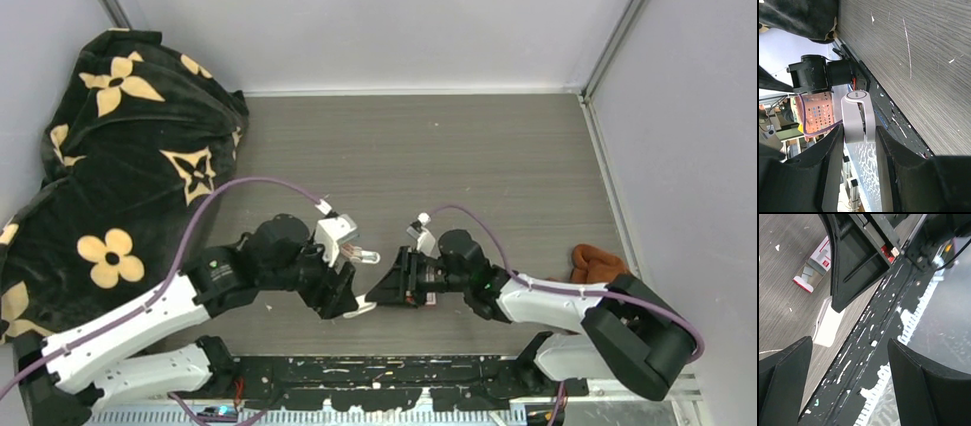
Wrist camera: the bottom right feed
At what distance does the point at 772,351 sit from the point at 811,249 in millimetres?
192

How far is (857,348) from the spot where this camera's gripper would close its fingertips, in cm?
20.0

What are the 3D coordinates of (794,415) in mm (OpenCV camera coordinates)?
(-43, 58, 101)

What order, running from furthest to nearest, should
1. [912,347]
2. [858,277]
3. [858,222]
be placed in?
[912,347]
[858,277]
[858,222]

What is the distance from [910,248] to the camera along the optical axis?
1.308 feet

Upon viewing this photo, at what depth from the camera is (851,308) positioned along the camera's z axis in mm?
341

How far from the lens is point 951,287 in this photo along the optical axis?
0.469 metres

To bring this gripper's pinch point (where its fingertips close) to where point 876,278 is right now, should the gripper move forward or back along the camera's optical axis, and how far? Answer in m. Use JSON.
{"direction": "forward", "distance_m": 0.047}

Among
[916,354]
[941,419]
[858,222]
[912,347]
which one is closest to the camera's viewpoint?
[941,419]

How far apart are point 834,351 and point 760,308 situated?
148 mm

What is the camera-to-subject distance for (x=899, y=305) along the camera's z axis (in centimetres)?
39.1

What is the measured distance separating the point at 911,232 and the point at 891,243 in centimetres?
27.7

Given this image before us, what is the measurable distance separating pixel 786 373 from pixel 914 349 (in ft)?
1.176

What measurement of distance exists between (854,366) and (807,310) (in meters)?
0.142

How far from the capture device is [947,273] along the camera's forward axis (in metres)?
0.462

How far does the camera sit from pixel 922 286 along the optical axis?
0.422 m

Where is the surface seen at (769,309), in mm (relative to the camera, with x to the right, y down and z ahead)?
(-158, -17, 273)

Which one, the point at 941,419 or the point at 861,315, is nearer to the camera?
the point at 941,419

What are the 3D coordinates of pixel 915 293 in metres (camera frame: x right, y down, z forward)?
(0.117, -0.061, 0.412)

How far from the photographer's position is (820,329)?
204 millimetres

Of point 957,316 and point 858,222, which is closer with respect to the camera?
point 858,222

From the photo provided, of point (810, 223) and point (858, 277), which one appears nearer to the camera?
point (858, 277)

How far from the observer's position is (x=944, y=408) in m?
0.064

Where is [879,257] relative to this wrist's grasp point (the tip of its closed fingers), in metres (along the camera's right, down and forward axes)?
(0.029, -0.084, 0.037)

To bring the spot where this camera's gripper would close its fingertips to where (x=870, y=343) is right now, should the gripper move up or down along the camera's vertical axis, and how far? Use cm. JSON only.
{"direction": "down", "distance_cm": 3.0}

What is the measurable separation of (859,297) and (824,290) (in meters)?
0.071

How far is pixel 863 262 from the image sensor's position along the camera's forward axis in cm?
19.0
